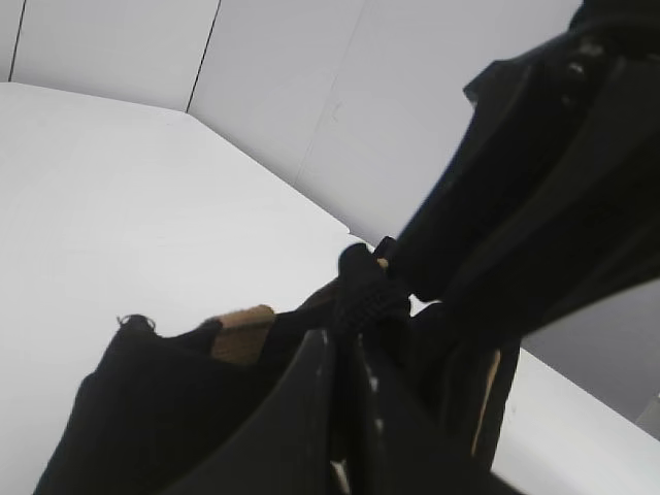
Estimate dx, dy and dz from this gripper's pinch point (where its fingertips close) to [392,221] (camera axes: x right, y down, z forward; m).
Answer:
(0.090, -0.050, 0.674)

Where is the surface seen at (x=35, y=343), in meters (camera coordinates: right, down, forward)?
(-0.202, 0.076, 0.346)

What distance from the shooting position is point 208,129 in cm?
99.4

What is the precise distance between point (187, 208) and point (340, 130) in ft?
1.015

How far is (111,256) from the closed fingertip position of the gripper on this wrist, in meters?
0.411

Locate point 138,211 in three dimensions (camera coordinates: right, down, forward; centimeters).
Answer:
(-22.1, -2.3, 57.5)

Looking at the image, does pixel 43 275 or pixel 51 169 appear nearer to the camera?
pixel 43 275

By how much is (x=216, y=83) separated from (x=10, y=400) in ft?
2.534

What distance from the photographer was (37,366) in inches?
13.02

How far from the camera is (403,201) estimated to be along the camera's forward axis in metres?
0.781

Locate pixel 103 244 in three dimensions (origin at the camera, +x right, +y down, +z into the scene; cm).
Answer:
(-22.0, 1.2, 48.7)

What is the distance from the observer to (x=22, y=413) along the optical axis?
0.977ft

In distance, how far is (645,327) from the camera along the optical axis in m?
0.676

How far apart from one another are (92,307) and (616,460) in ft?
1.798

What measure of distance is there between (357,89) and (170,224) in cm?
38.8

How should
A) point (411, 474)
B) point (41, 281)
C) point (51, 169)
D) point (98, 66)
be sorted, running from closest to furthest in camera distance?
point (411, 474) → point (41, 281) → point (51, 169) → point (98, 66)

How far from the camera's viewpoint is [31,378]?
1.053 ft

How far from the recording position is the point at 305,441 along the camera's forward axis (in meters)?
0.073

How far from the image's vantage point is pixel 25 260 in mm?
422

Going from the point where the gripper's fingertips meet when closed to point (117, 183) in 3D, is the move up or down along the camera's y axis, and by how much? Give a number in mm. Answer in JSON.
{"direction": "up", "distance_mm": 92}

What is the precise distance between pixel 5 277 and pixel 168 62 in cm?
65.9

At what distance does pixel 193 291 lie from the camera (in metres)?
0.472

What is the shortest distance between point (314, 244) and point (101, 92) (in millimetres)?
512

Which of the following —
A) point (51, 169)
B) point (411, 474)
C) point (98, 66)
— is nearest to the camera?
point (411, 474)

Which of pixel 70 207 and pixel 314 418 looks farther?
pixel 70 207

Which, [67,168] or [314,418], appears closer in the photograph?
[314,418]

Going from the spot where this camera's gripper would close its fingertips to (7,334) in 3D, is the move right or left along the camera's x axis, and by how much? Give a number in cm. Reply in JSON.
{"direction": "left", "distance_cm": 22.2}
